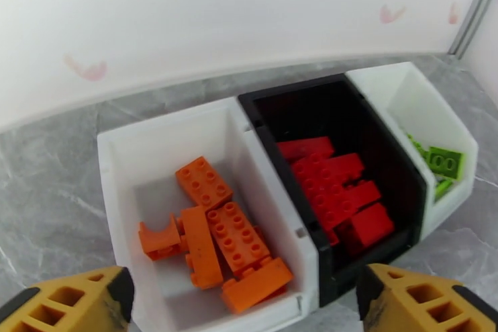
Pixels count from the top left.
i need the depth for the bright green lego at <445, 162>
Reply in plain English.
The range from the camera to the bright green lego at <445, 162> is 0.257 metres.
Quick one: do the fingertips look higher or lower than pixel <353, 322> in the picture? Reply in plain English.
The fingertips are higher in the picture.
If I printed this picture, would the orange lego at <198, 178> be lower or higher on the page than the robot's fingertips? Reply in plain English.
The orange lego at <198, 178> is higher in the picture.
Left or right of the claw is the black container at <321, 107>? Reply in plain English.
With the gripper as reference, the black container at <321, 107> sits to the right.
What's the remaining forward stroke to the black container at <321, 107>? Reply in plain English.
The along-axis distance from the fingertips to the black container at <321, 107> works out to 0.209 metres.
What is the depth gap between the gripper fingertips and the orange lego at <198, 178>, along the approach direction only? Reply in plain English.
Along the gripper's pointing direction, the orange lego at <198, 178> lies ahead of the fingertips by 0.151 metres.
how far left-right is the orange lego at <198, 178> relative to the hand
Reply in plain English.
To line the gripper up with the orange lego at <198, 178>, it needs to move 0.045 metres to the left.
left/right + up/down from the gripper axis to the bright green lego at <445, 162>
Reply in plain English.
Aligning the claw with the bright green lego at <445, 162> in the tool frame takes 0.226 metres to the right and 0.051 metres down.
